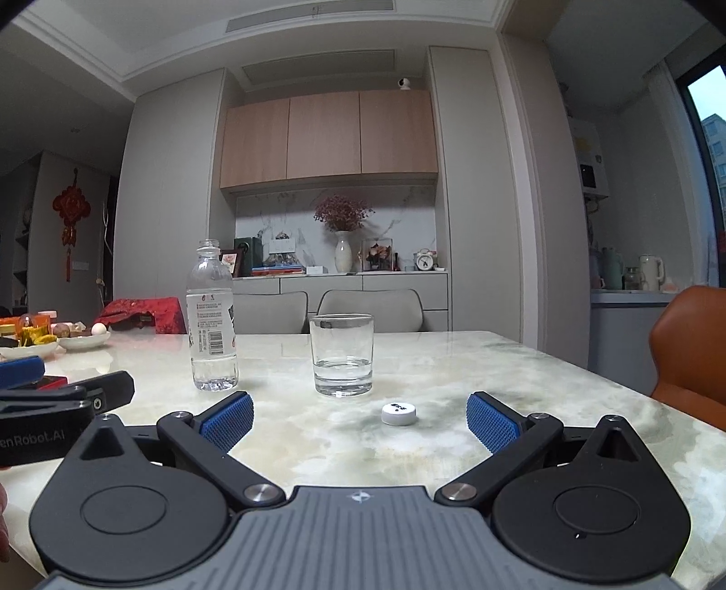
1. Which has more distance from the camera: the spot at <86, 179> or the spot at <354, 157>?
Options: the spot at <354, 157> | the spot at <86, 179>
the spot at <86, 179>
2. Which has more distance from the camera: the spot at <551, 83> or the spot at <305, 465>?
Options: the spot at <551, 83> | the spot at <305, 465>
the spot at <551, 83>
3. Which has more distance from the camera: the spot at <420, 82> or the spot at <253, 312>?
Options: the spot at <253, 312> | the spot at <420, 82>
the spot at <420, 82>
4. So how far away from us is the spot at <265, 206> in this picture?
Options: 2.00 meters | 3.28 meters
2.00 meters
